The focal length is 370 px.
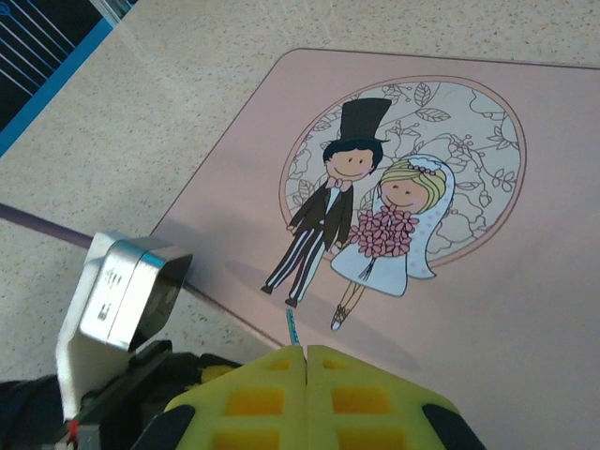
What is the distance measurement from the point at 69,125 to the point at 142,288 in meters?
0.453

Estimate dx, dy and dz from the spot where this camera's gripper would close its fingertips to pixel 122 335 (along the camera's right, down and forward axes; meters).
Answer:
(-0.076, 0.010, 0.058)

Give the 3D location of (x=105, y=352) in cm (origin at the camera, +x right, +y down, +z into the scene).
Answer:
(-9.0, 5.7, 16.6)

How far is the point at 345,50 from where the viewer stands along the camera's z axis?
0.368 meters

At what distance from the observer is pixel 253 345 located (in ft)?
0.848

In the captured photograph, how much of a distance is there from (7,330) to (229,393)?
0.392 m

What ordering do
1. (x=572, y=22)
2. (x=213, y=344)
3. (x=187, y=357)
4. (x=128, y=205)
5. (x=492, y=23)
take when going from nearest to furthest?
(x=187, y=357) < (x=213, y=344) < (x=572, y=22) < (x=492, y=23) < (x=128, y=205)

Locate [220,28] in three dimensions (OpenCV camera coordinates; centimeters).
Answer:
(-10.5, -26.1, 47.4)

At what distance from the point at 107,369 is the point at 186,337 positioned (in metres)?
0.114

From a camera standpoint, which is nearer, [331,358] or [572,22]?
[331,358]

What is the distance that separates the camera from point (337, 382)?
7.2 centimetres

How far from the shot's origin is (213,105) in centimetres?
40.3

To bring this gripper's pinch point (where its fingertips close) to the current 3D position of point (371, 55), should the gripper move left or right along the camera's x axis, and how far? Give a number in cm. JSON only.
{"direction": "right", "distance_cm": 6.5}

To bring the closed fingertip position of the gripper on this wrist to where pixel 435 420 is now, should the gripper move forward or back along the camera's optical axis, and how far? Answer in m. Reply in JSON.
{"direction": "back", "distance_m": 0.034}

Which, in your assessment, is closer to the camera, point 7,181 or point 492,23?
point 492,23

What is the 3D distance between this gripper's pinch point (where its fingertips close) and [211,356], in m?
0.123

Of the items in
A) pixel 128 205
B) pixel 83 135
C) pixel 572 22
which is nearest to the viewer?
pixel 572 22

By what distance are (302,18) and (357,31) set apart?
0.083m

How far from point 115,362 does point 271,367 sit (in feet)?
0.418

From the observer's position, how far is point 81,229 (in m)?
0.382

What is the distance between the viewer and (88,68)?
0.552 meters

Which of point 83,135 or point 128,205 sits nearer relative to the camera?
point 128,205

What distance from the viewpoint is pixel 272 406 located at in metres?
0.072

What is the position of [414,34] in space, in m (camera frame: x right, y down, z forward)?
(0.108, -0.186, 0.348)

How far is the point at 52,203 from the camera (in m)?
0.421

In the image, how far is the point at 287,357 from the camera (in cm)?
8.4

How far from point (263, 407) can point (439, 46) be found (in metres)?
0.353
